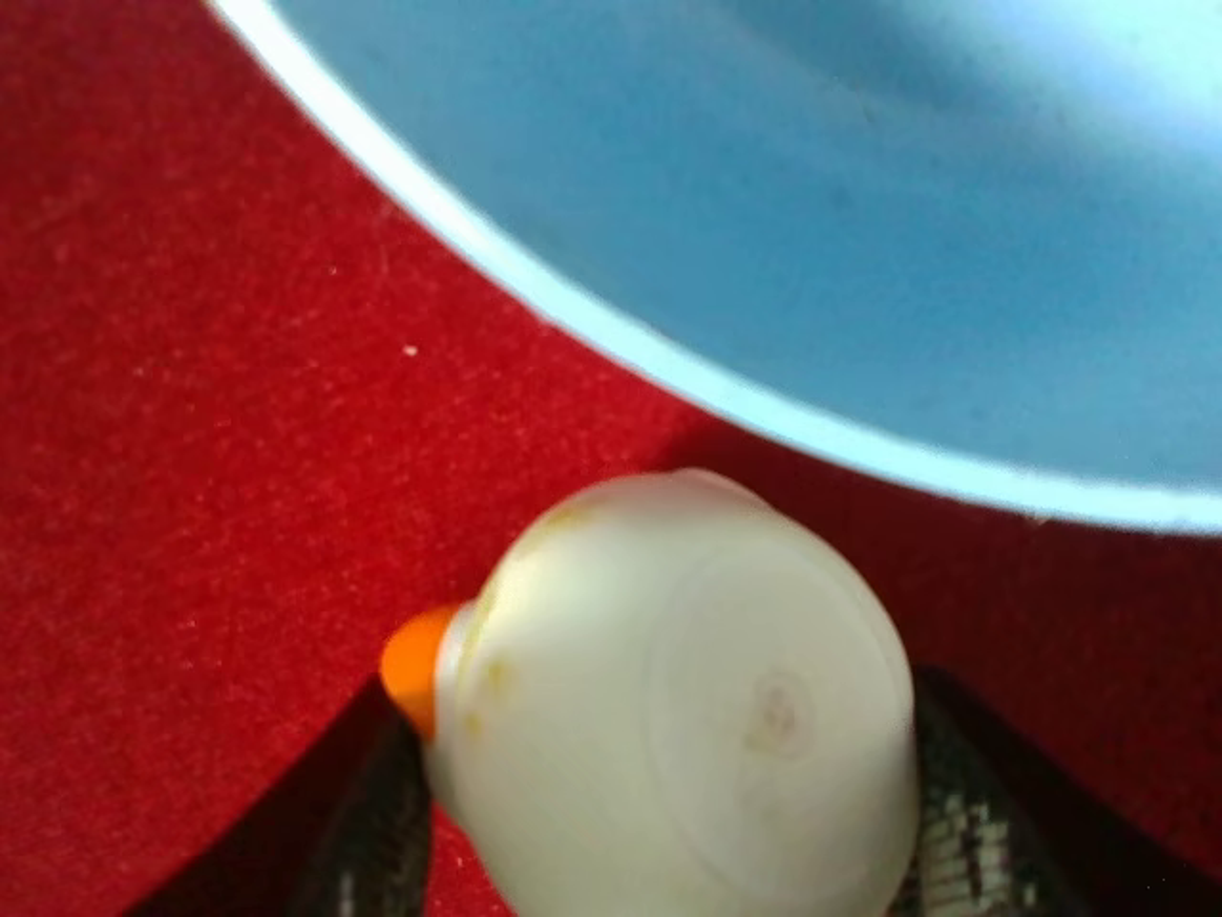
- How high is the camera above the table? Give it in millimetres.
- 112 mm.
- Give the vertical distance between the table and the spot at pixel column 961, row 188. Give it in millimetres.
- 15 mm.
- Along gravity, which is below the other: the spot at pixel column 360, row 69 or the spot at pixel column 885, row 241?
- The spot at pixel column 885, row 241.
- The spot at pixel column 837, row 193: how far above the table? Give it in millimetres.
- 21 mm.
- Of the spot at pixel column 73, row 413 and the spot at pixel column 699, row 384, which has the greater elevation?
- The spot at pixel column 699, row 384.
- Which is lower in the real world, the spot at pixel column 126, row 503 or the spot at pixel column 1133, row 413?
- The spot at pixel column 126, row 503.
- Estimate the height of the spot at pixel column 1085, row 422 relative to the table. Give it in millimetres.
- 54 mm.
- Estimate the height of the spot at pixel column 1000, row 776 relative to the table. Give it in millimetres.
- 38 mm.
